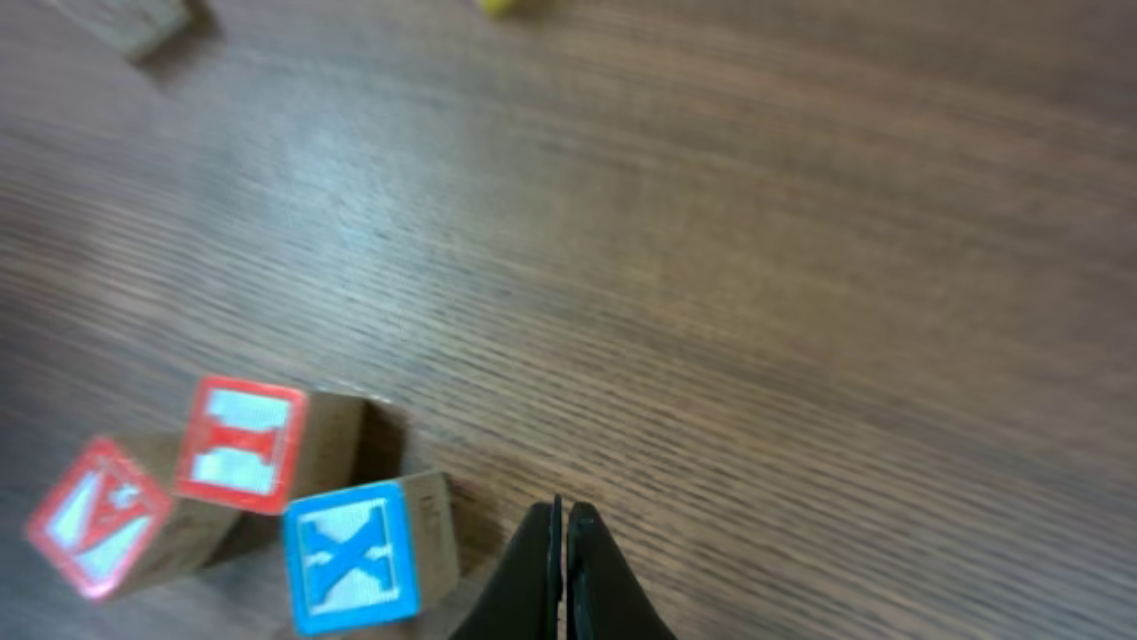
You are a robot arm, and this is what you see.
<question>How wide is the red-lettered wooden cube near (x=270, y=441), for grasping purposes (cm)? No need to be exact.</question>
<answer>3cm</answer>
